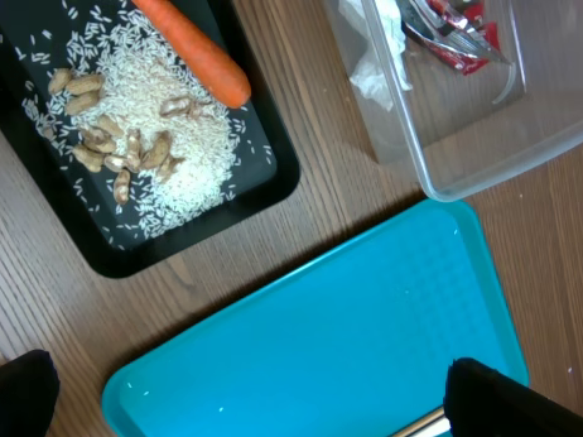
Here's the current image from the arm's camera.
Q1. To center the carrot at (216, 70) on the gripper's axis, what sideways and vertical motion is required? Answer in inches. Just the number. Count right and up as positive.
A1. -1.1, 1.7

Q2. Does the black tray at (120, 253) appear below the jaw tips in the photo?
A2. no

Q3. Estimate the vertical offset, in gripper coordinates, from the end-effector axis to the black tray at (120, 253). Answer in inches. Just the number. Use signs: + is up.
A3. -4.2

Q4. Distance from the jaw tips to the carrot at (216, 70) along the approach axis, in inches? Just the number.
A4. 10.2

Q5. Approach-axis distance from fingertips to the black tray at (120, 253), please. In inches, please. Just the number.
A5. 9.5

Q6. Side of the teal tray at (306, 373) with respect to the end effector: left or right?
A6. right

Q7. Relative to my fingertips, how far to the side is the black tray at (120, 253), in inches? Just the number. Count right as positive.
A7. -4.6

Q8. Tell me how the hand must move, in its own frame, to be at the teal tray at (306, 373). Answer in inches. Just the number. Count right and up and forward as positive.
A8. 2.2, -10.0, 9.8

